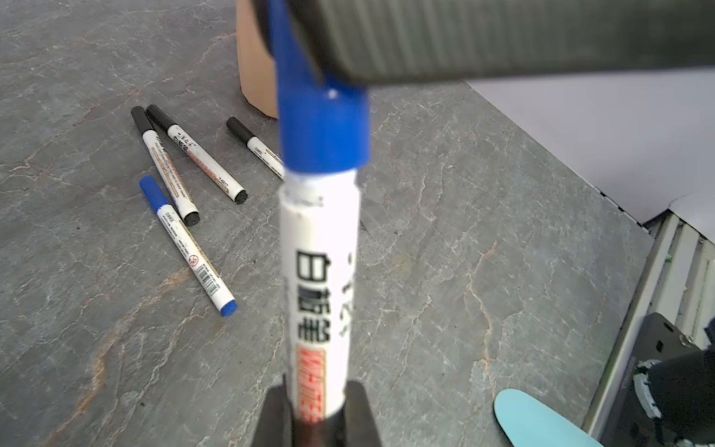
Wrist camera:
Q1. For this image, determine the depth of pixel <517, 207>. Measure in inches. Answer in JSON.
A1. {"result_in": 19}

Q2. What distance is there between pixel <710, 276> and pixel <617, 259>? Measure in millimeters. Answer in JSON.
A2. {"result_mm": 147}

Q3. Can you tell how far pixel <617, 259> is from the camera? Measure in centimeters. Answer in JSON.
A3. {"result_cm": 49}

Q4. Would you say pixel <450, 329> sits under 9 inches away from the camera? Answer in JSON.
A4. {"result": false}

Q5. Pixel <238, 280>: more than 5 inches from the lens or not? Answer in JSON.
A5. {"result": true}

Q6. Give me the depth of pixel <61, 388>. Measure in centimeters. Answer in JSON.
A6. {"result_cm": 21}

